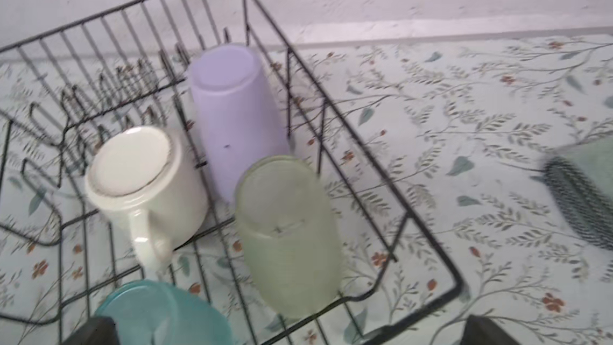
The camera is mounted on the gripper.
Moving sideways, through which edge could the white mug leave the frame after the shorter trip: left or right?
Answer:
Left.
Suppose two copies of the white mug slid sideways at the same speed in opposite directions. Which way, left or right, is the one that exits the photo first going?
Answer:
Left.
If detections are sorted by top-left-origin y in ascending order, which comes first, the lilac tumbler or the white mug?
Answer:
The lilac tumbler.
